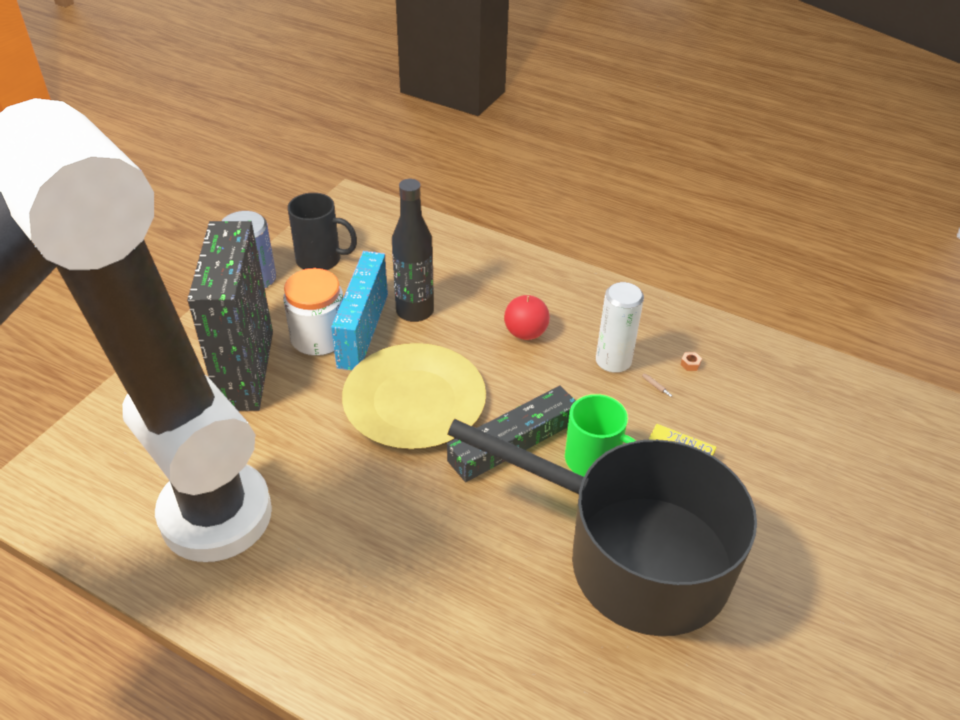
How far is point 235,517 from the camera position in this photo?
1.116 meters

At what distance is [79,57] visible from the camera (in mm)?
3299

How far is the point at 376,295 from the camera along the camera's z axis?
1.384m

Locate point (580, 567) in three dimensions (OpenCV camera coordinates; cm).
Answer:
(11.7, 24.1, 107.1)

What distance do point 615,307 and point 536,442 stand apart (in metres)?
0.214

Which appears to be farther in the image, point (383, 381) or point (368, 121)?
point (368, 121)

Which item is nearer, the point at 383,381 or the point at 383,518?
the point at 383,518

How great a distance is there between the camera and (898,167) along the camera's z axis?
288.8 centimetres

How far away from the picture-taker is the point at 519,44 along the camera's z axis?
135.13 inches

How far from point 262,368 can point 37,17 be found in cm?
292.0

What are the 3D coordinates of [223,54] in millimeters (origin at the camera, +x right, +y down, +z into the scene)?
(-928, -1106, 3335)

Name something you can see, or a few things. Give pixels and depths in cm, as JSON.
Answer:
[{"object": "jar", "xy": [312, 309], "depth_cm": 129.8}, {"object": "pot", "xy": [649, 529], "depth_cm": 115.1}]

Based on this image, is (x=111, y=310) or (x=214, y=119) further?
(x=214, y=119)

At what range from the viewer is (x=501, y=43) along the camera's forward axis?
3.009 m

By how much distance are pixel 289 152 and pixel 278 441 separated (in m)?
1.836

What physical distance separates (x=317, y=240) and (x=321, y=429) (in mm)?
346

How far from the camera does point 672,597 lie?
3.243ft

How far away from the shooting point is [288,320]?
133.5 cm
